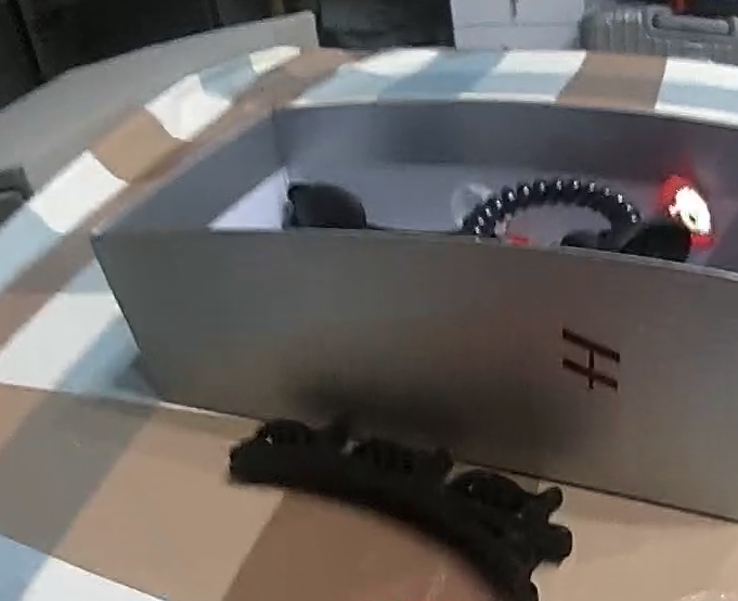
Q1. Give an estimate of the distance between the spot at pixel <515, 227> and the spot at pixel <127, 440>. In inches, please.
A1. around 5.5 in

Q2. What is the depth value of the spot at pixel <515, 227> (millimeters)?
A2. around 207 mm

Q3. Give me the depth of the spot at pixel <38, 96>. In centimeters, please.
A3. around 72.1 cm

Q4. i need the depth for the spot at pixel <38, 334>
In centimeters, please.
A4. around 28.7 cm

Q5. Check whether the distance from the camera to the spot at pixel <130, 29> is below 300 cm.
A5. yes

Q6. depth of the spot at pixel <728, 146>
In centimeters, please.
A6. around 17.8 cm

